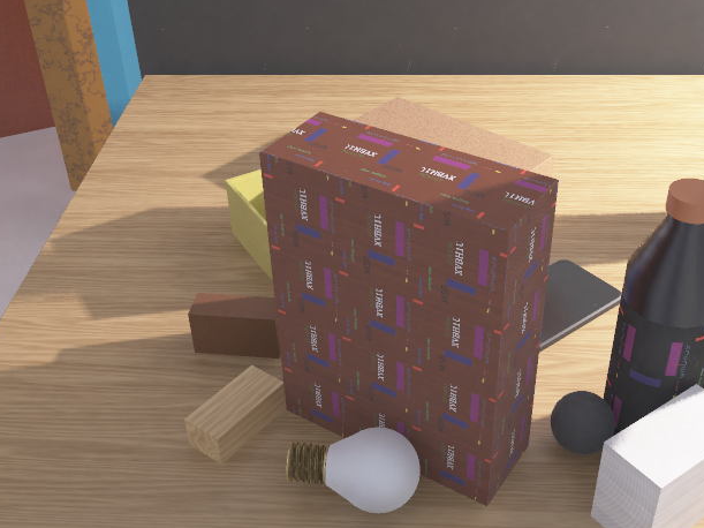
Give me the depth of the block at (235, 414). Tell me briefly. -> The depth at the block at (235, 414) is 636 millimeters.
How far does the surface at (6, 302) sit from the bottle at (668, 307)? Use a full sentence. -> The direct distance between the bottle at (668, 307) and the surface at (6, 302) works out to 1909 millimeters.
Distance of the ball at (582, 422) from the lens? Tell me briefly. -> The ball at (582, 422) sits 603 millimeters from the camera.
closest to cam between the surface at (698, 125) and the bottle at (668, 307)? Use a full sentence. -> Of the two, the surface at (698, 125) and the bottle at (668, 307), the one nearest the camera is the bottle at (668, 307).
Can you tell how far the surface at (216, 428) is from the camera? Use a full sentence. -> The picture puts the surface at (216, 428) at a depth of 627 millimeters.
Camera-to-surface at (195, 59) range? Use a full sentence. -> The surface at (195, 59) has a depth from the camera of 1158 millimeters.
